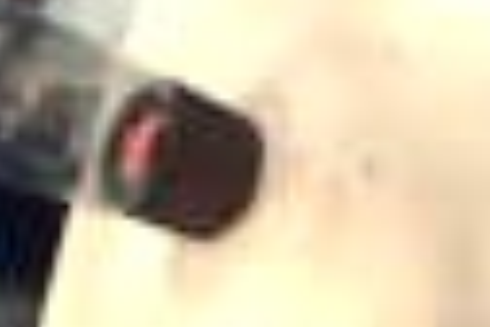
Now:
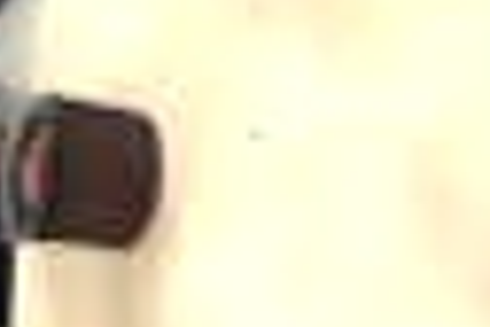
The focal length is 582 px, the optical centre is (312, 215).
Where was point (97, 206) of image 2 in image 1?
[193, 200]
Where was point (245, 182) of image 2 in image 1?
[346, 210]
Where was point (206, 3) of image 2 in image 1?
[332, 32]
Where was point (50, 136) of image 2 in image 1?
[163, 122]
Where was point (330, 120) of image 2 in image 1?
[447, 173]
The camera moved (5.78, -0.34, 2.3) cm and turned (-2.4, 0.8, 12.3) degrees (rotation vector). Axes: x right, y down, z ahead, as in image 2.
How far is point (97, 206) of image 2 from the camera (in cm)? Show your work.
Same point in image 1: (193, 200)
Lens distortion: too large to triangulate
Estimated depth ≈ 41.5 cm
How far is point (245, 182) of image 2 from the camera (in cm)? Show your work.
Same point in image 1: (346, 210)
Lens distortion: small
With the camera's turn undone = (346, 210) rotated by (2.4, -0.8, -12.3) degrees = (334, 180)
Parallax in x = 334 - 245 = 89 px
Pixels from centre = 334 - 312 = 22 px
Depth = (focal length × move right - pixels from centre × move ahead) / parallax = (582 × 5.78 - 22 × 2.3) / 89 = (3363.96 - 50.6) / 89 = 3313.36 / 89 = 37.2 cm
